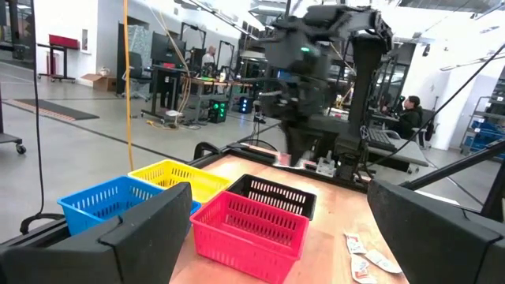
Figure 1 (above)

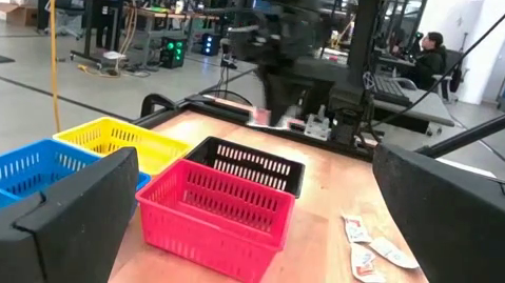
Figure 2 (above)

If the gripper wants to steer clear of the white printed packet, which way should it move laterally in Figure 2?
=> left
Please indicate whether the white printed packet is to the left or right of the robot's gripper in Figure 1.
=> right
